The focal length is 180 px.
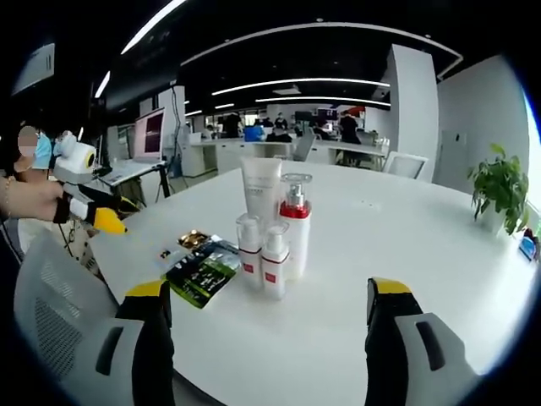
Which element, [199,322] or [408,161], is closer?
[199,322]

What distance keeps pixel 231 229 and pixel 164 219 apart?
0.748 feet

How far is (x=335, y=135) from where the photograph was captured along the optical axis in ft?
13.213

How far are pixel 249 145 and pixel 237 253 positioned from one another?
8.420 ft

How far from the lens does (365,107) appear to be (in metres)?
4.391

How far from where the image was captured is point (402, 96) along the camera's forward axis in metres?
1.666

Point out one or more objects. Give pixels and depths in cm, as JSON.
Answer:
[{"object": "upright bottles", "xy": [272, 241], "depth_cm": 19.8}]

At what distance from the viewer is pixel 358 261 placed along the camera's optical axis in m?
0.297

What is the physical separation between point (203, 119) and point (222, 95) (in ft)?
3.462

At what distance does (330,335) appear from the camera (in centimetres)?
17.3

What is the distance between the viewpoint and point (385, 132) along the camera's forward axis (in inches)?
175.30

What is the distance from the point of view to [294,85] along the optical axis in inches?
191.88

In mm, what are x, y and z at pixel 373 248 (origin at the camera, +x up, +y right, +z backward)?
(-96, 225, -327)

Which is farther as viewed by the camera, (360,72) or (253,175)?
(360,72)

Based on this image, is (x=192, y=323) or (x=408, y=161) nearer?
(x=192, y=323)

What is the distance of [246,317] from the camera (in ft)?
0.685

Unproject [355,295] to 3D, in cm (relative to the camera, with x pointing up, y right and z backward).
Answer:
(-14.3, 13.6, -22.7)

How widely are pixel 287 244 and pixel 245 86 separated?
5.537 metres
